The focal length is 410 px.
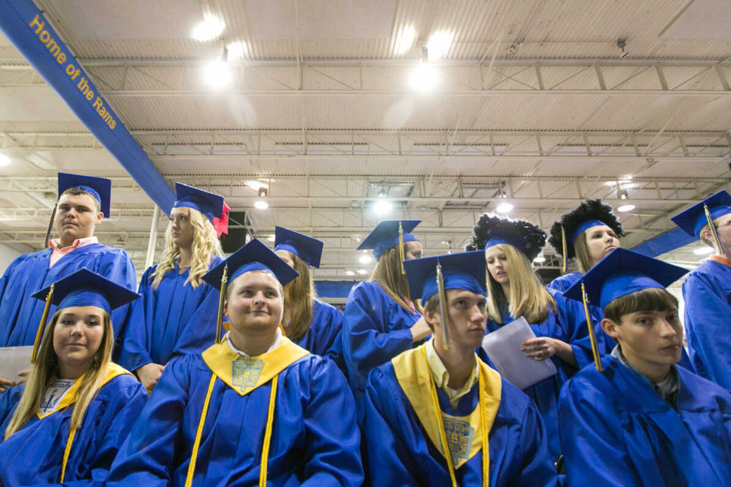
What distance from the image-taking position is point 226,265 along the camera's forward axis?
200cm

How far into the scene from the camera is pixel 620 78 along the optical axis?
8128mm

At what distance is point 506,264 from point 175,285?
2.05 m

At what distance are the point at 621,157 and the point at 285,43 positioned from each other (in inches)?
293

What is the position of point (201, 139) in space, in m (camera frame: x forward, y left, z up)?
(8.99, 3.79, 2.38)

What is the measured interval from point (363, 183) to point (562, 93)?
535 cm

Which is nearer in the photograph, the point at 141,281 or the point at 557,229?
the point at 141,281

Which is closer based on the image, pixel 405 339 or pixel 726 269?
pixel 405 339

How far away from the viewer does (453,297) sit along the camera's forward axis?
1.85 m

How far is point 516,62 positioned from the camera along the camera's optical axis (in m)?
7.49

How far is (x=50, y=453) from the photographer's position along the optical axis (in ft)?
5.10

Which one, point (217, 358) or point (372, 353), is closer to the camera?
point (217, 358)

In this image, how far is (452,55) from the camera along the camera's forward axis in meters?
7.24

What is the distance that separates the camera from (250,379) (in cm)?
169

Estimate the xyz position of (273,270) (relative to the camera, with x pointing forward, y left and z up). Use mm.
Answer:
(1968, 455, -128)

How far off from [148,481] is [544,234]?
267cm

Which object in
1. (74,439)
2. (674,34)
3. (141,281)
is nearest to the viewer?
(74,439)

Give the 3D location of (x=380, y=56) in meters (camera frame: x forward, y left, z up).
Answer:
(7.12, -0.22, 3.27)

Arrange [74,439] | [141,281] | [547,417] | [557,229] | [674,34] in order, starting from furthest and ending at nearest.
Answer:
[674,34] → [557,229] → [141,281] → [547,417] → [74,439]

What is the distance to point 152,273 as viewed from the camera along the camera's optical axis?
2.66m

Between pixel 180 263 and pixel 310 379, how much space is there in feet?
4.54

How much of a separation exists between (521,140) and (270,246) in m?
10.5

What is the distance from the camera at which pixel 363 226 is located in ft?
44.6
